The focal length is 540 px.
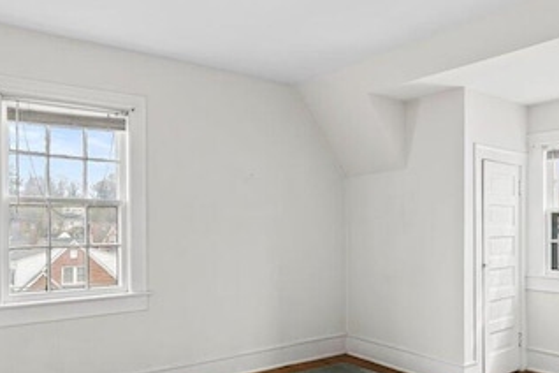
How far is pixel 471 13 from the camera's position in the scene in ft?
10.9

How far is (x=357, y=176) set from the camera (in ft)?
17.1

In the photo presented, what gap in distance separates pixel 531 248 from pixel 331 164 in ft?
6.53

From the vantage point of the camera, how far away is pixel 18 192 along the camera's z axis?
148 inches

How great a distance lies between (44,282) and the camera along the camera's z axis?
382 cm

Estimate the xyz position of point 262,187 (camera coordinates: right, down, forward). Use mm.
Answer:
(-135, 20, 4808)

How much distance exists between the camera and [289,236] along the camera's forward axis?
194 inches

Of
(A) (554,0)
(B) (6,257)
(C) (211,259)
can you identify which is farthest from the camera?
(C) (211,259)

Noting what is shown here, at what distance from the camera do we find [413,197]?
15.1 feet

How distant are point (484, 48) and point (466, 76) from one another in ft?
1.56

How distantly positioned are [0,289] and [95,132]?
4.11 ft

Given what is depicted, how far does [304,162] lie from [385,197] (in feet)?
2.68

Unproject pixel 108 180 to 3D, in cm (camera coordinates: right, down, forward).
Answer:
(-125, -3, 412)

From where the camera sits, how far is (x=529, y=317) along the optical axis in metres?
4.57

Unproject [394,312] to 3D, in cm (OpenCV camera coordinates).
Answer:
(103, 113, 472)

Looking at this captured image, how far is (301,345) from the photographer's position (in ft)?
16.2

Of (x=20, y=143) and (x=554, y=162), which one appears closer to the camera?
(x=20, y=143)

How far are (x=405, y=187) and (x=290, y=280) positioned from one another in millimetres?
1327

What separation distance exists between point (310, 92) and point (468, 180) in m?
1.64

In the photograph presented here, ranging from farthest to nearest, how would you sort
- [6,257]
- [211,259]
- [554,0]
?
[211,259] → [6,257] → [554,0]

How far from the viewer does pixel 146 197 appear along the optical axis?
4.17 m

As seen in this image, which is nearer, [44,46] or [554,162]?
[44,46]

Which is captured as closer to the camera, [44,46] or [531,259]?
[44,46]
